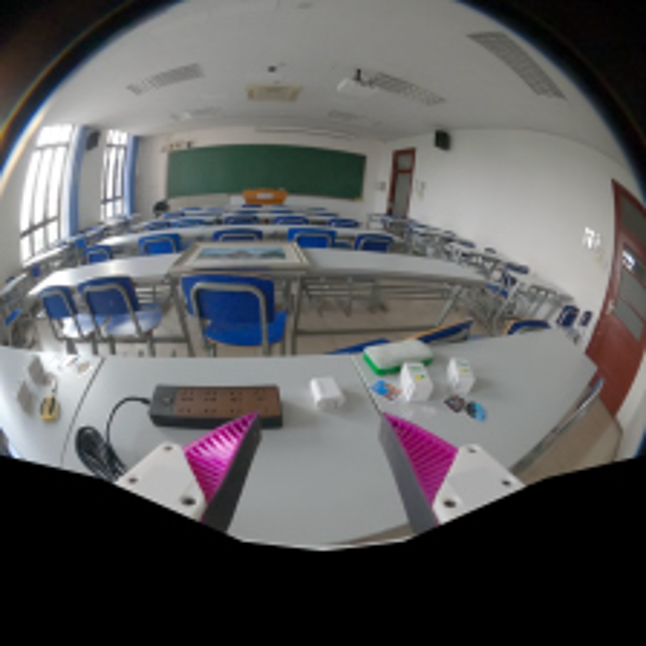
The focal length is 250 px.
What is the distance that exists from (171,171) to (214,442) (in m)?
7.384

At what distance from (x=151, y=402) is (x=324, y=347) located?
5.410ft

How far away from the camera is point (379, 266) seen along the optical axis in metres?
1.241

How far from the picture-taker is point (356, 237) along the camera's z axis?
6.516 ft

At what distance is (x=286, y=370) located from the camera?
507 mm

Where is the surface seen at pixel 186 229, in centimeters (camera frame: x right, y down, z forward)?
(-120.1, -81.1, 186.4)

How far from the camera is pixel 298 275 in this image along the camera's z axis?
1072 millimetres

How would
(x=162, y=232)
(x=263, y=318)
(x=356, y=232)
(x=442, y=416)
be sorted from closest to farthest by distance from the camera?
(x=442, y=416)
(x=263, y=318)
(x=162, y=232)
(x=356, y=232)

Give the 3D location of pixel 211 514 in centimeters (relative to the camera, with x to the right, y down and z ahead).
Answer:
(-3.9, 6.8, 6.2)

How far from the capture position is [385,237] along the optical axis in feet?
6.614

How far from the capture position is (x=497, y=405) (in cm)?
44.2

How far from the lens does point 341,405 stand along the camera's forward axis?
0.433m

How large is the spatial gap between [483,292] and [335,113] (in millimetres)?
4633

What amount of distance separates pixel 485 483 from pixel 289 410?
37.9cm

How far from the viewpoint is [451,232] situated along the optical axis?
421.1 cm

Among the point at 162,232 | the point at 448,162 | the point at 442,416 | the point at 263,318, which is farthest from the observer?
the point at 448,162

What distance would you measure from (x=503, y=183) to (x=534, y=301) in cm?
209.2

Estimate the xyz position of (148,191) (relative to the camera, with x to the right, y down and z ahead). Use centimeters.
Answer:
(-474.7, -353.7, 486.4)

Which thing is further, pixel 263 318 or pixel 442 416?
pixel 263 318

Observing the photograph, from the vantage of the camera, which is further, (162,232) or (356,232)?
(356,232)

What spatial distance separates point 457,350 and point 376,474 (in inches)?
18.08

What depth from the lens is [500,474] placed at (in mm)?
66
